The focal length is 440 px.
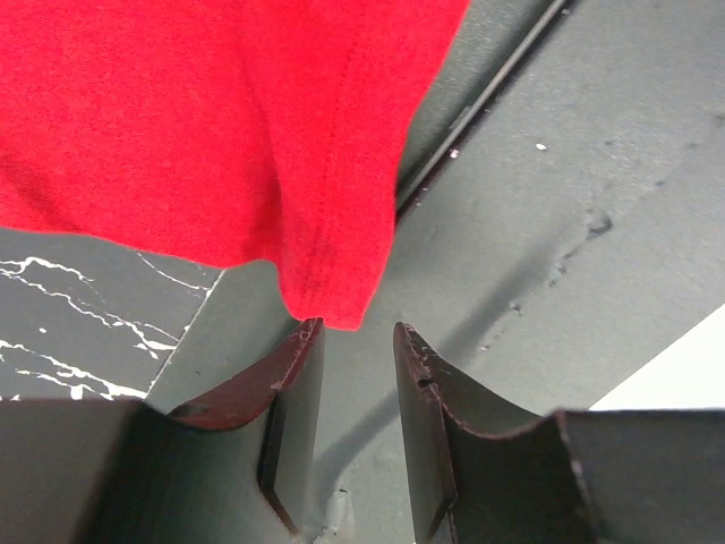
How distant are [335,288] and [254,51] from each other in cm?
8.3

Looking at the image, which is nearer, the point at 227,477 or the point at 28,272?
the point at 227,477

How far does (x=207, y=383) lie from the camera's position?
0.664 ft

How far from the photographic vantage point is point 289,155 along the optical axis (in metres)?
0.143

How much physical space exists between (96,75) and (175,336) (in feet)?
0.340

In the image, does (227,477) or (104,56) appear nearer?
(227,477)

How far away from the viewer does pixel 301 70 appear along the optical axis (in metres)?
0.134

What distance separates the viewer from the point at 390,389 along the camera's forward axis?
195 mm

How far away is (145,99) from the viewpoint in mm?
146

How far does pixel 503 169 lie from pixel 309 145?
0.066 metres

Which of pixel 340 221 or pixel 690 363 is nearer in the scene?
pixel 340 221

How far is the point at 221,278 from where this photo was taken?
0.177 metres

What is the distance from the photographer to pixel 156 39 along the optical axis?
0.452 feet

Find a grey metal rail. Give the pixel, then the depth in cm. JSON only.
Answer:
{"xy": [489, 93], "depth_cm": 14.2}

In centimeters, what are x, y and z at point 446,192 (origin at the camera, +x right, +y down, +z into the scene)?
(2.9, -3.0, 15.5)

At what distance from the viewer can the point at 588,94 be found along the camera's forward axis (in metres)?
0.139

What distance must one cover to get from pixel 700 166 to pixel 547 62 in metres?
0.063

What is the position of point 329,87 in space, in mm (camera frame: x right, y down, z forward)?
(-11, -59, 137)
